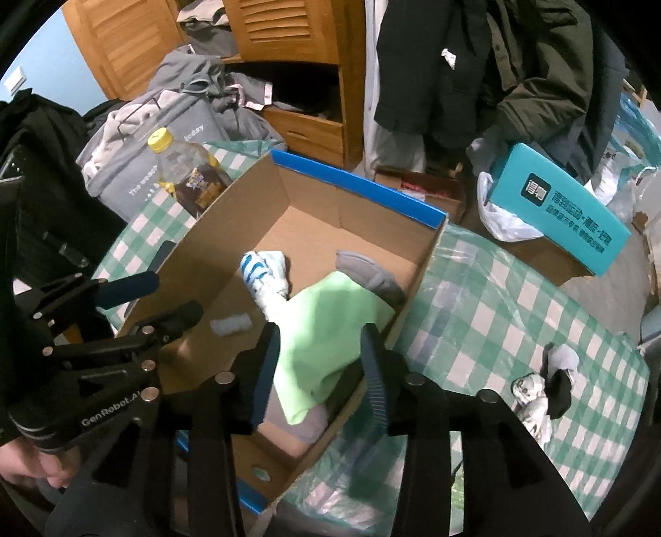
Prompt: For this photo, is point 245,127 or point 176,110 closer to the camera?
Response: point 176,110

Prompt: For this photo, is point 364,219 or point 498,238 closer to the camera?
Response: point 364,219

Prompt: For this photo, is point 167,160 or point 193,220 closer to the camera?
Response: point 167,160

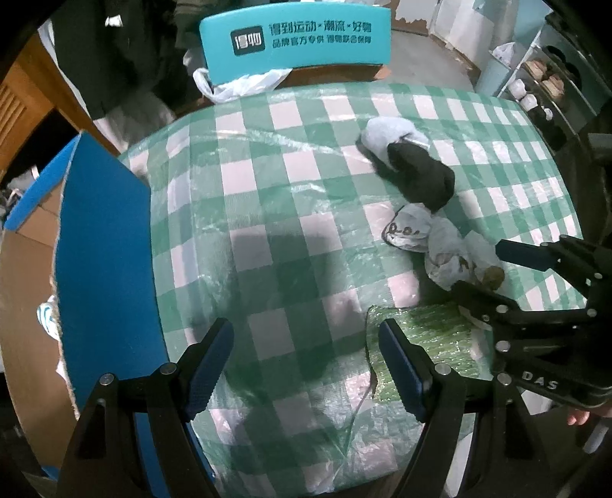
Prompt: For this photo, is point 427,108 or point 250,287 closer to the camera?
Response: point 250,287

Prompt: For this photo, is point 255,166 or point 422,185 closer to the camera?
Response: point 422,185

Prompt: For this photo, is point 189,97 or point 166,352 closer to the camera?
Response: point 166,352

